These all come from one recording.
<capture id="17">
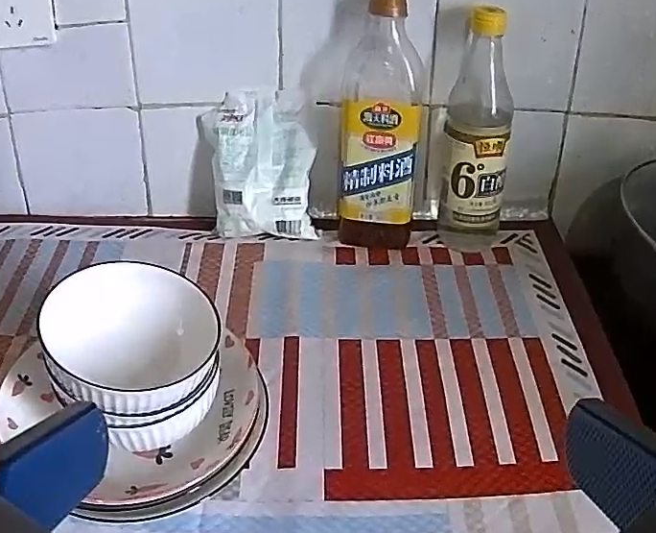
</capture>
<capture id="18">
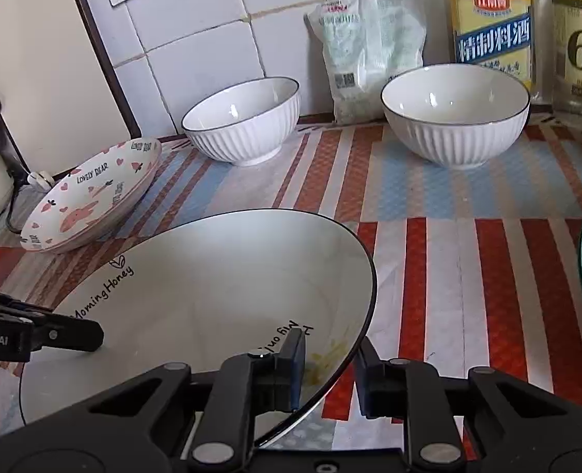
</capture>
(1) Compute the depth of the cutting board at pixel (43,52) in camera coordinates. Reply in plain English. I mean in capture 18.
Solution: Its depth is about 16.5 in.
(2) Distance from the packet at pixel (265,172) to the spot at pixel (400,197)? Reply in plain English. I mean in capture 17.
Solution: Best guess: 5.4 in.
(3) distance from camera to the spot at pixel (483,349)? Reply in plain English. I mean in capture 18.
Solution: Around 6.8 in.
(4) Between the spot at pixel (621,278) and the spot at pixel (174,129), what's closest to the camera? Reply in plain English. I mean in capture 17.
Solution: That would be the spot at pixel (621,278).
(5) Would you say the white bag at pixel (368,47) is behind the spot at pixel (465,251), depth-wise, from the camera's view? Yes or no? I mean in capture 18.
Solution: yes
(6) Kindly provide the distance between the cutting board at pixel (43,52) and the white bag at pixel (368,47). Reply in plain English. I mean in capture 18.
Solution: 17.4 in
